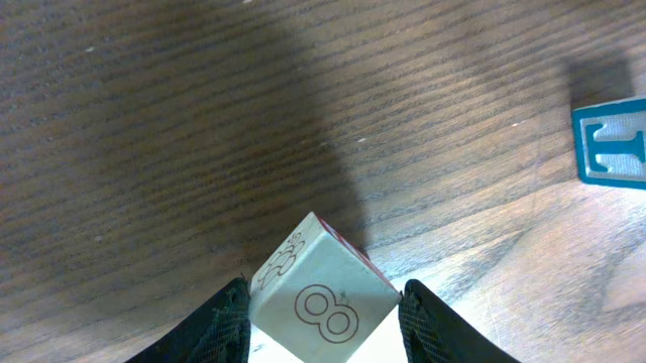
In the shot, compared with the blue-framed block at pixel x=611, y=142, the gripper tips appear lower.
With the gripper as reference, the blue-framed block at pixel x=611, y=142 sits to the right.
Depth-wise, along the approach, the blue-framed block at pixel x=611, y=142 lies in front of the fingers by 3.8 centimetres.
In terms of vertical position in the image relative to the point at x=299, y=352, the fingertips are further up.
